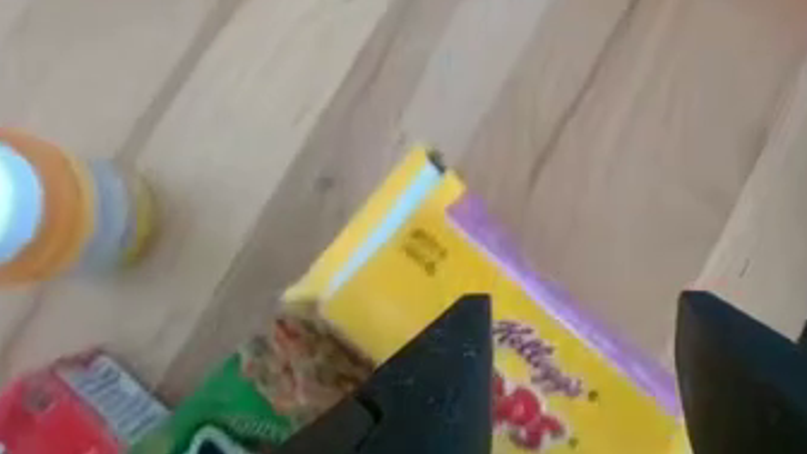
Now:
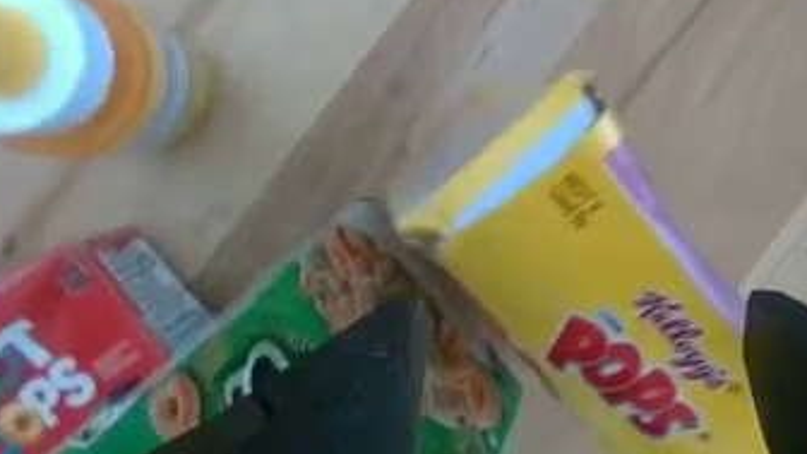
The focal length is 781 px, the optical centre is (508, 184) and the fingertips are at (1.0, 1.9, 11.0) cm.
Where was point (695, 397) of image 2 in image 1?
[557, 408]
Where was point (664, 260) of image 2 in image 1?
[511, 291]
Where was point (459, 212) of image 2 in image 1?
[331, 278]
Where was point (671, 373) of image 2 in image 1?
[533, 389]
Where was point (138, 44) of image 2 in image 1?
[67, 177]
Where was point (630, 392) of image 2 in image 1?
[503, 412]
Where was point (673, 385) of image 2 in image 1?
[537, 399]
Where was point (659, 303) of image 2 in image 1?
[512, 329]
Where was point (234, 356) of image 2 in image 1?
[177, 444]
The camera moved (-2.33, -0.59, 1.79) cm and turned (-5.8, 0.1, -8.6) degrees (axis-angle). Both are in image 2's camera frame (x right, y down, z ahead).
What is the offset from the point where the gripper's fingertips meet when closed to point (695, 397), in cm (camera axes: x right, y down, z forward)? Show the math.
Same point in image 1: (557, 408)
Lens distortion: small
Corrected for the turn = (557, 408) rotated by (5.8, -0.1, 8.6) degrees = (527, 329)
Shift in x = 527 - 695 = -168 px
Pixels from centre = 527 - 508 = 19 px
Depth = (focal length * move right - pixels from centre * move ahead) / shift = (781 * (-2.33) - 19 * 1.79) / (-168) = (-1819.73 - 34.01) / (-168) = -1853.74 / (-168) = 11.0 cm
Right of the camera = (x - centre x) * depth / focal length = (695 - 508) * 11.0 / 781 = 2.6 cm
Down from the camera = (y - centre y) * depth / focal length = (397 - 184) * 11.0 / 781 = 3.0 cm
Offset = (right, down, depth) - fingertips = (2.6, 3.0, 11.0) - (1.0, 1.9, 11.0) = (1.6, 1.1, 0.0) cm
Would closing now pinch that exact spot? maybe
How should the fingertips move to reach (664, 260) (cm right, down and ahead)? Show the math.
Same point in image 1: (511, 291)
Lens distortion: small
Corrected for the turn = (511, 291) rotated by (5.8, -0.1, 8.6) degrees = (500, 211)
Shift in x = 500 - 664 = -164 px
Pixels from centre = 500 - 508 = -8 px
Depth = (focal length * move right - pixels from centre * move ahead) / shift = (781 * (-2.33) - (-8) * 1.79) / (-164) = (-1819.73 - (-14.32)) / (-164) = -1805.41 / (-164) = 11.0 cm
Right of the camera = (x - centre x) * depth / focal length = (664 - 508) * 11.0 / 781 = 2.2 cm
Down from the camera = (y - centre y) * depth / focal length = (260 - 184) * 11.0 / 781 = 1.1 cm
Offset = (right, down, depth) - fingertips = (2.2, 1.1, 11.0) - (1.0, 1.9, 11.0) = (1.2, -0.8, 0.0) cm
Would closing now pinch that exact spot? yes
